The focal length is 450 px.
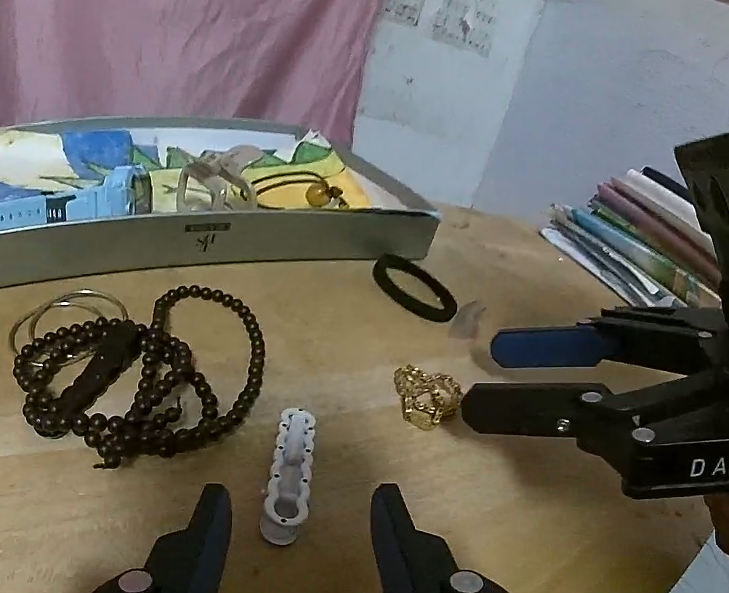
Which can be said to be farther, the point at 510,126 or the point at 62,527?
the point at 510,126

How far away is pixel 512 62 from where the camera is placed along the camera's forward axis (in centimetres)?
106.6

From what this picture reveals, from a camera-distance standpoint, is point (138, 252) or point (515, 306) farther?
point (515, 306)

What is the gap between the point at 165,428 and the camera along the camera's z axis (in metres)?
0.13

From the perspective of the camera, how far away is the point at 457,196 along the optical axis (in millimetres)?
1263

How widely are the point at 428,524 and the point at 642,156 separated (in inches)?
40.57

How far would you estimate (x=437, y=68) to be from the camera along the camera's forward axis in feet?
3.30

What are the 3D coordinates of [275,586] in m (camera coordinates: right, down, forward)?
(-0.023, 0.080, 0.104)

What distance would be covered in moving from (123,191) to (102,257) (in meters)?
0.04

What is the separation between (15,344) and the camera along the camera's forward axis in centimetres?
14.4

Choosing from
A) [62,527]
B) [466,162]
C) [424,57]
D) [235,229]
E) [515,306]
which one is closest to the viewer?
[62,527]

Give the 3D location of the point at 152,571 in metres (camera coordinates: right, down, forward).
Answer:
(-0.040, 0.052, 0.066)

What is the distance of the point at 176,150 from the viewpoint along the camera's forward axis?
0.38 meters

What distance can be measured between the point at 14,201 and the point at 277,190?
0.20 metres

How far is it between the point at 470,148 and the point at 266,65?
0.63 meters

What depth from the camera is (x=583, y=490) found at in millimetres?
177

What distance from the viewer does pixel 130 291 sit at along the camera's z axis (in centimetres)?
19.5
